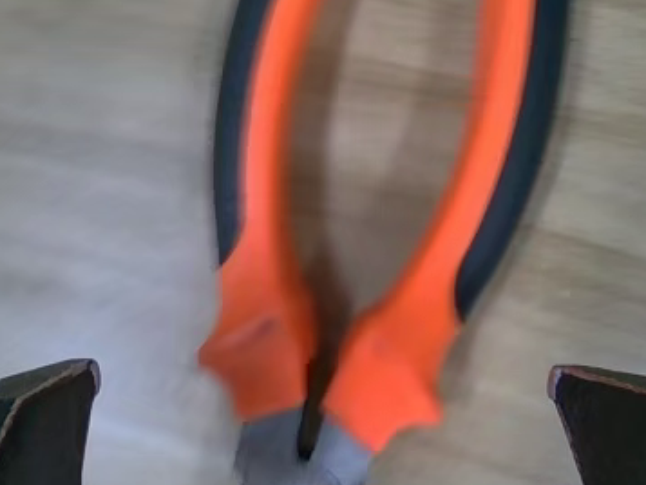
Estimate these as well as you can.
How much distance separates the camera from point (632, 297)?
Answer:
13.2 centimetres from the camera.
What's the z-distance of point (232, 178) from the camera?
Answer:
Approximately 13.0 centimetres.
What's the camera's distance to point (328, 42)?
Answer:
Estimated at 13.8 centimetres.
